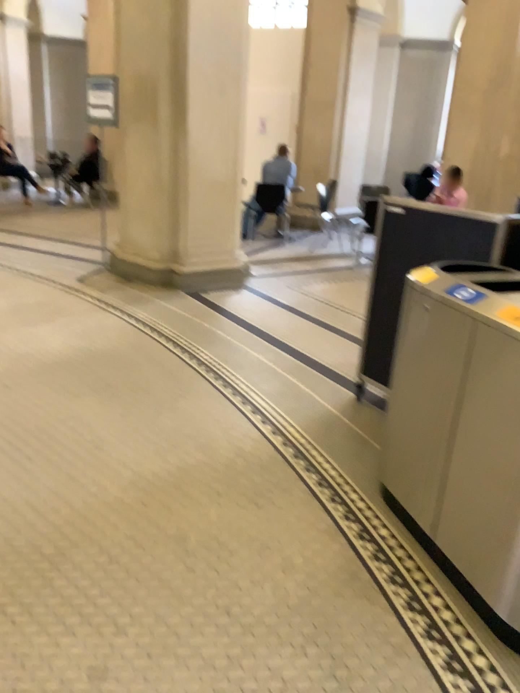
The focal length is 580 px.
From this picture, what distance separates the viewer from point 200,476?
2648 mm

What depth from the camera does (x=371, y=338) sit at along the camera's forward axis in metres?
3.32

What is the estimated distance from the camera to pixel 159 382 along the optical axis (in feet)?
11.8

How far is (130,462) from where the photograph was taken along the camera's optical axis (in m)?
2.71

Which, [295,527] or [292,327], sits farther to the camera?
[292,327]

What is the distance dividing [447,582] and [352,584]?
1.12 ft

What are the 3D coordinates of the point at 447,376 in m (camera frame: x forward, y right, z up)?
(2.00, 0.64, -0.11)

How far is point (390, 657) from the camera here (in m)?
1.78

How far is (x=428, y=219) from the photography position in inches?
112

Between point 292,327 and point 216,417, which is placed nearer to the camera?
point 216,417

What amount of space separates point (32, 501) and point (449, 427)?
1.67m

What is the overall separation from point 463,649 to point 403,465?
0.72 meters

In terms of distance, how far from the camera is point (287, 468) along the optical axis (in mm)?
2764

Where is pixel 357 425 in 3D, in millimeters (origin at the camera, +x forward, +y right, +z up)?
(3221, 533, -446)

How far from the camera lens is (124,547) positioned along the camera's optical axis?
2.17 metres

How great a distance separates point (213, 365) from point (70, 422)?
112cm

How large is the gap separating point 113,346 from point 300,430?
5.33 feet

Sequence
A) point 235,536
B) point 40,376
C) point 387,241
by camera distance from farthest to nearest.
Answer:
point 40,376 > point 387,241 > point 235,536

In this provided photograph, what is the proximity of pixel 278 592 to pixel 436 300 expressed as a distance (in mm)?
1142

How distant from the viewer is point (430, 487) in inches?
85.0

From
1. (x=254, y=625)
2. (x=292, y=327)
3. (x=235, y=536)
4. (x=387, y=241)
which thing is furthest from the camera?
(x=292, y=327)

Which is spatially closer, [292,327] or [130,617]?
[130,617]

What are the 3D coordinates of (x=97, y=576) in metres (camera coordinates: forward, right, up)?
(2.02, -0.57, -0.81)
